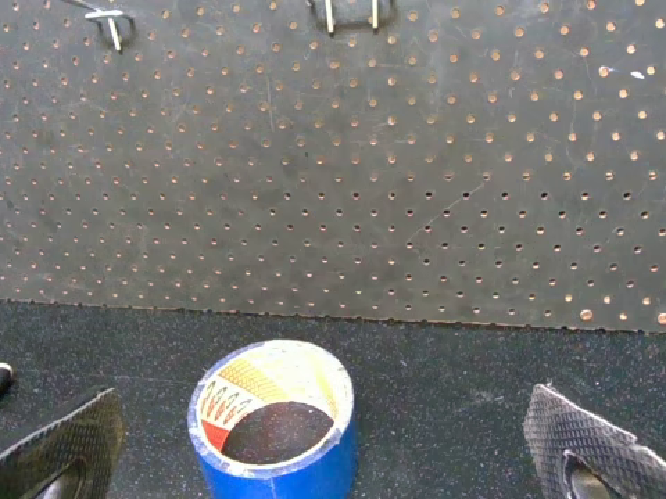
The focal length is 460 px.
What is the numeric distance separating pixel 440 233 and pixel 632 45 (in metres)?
0.162

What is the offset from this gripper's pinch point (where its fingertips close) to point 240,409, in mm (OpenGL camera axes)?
(-53, -63, -168)

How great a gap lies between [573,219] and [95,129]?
36.1 centimetres

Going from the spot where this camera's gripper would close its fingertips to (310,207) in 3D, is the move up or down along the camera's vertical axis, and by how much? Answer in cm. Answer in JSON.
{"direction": "up", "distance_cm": 6.3}

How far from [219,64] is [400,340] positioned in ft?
0.785

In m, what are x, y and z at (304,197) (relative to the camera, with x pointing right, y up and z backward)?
(-0.022, 0.039, -0.342)

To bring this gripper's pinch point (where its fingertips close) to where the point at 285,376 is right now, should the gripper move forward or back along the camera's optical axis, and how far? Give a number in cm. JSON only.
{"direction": "forward", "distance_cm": 17.6}

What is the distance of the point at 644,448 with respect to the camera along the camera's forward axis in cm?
6.9

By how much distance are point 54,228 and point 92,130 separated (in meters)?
0.099

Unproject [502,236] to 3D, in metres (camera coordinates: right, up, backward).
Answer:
(0.122, 0.009, -0.329)

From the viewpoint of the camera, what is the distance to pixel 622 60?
0.280m

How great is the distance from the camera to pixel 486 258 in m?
0.336

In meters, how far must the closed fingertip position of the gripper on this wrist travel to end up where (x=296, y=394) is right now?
0.194

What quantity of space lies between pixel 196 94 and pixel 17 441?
299 mm

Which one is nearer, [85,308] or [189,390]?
[189,390]

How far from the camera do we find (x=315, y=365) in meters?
0.260

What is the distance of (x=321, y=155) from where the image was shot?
329mm

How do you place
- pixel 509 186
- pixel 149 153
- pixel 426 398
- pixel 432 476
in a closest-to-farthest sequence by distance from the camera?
pixel 432 476, pixel 426 398, pixel 509 186, pixel 149 153

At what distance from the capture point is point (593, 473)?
0.076 meters

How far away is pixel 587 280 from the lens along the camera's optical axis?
1.081ft

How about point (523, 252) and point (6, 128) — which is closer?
point (523, 252)

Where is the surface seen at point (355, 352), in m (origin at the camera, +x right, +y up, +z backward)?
(0.017, -0.077, -0.337)

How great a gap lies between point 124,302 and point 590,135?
15.39 inches

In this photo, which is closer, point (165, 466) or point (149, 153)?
point (165, 466)

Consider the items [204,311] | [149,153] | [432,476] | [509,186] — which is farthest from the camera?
[204,311]

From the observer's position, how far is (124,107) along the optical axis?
13.35 inches

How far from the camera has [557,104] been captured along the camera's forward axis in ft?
0.966
